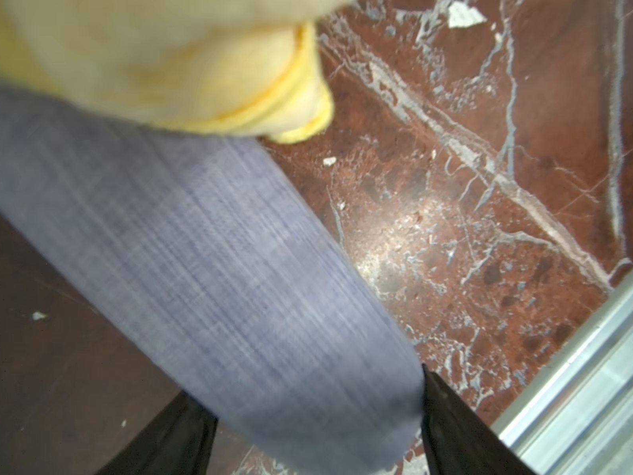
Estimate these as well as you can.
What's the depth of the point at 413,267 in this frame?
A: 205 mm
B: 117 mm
B
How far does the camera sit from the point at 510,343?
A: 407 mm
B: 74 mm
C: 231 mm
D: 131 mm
D
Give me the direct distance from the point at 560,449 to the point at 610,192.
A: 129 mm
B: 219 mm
A
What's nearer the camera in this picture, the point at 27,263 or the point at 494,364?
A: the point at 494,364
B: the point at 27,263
B
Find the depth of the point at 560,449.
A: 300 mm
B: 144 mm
B
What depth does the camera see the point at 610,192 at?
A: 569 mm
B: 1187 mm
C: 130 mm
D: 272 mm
C
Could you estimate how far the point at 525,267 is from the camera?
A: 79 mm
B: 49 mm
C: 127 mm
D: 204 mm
C
